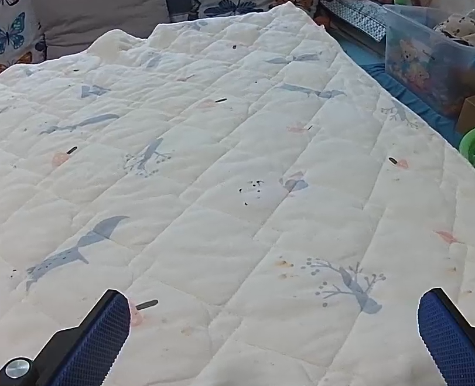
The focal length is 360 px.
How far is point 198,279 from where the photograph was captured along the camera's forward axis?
237 mm

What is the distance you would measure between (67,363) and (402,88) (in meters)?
1.236

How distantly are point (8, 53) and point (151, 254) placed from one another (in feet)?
5.266

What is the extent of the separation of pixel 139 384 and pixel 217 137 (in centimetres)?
24.7

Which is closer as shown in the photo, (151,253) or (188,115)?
(151,253)

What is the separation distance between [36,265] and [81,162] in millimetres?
127

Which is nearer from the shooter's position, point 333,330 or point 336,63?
point 333,330

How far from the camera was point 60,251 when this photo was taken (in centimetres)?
25.9

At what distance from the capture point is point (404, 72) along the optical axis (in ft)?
3.547

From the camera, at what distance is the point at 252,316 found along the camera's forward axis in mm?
215

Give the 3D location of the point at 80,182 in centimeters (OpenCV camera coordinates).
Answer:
(-14.9, -1.0, 32.0)

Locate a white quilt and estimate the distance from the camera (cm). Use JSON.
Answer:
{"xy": [184, 175], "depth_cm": 31.9}

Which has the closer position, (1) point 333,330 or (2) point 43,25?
(1) point 333,330

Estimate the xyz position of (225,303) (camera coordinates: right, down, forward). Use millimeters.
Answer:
(-8, 71, 223)

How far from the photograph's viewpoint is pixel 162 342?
203 millimetres

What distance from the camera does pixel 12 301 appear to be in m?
0.224

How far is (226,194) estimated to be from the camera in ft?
0.978

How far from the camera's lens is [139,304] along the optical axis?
0.735ft
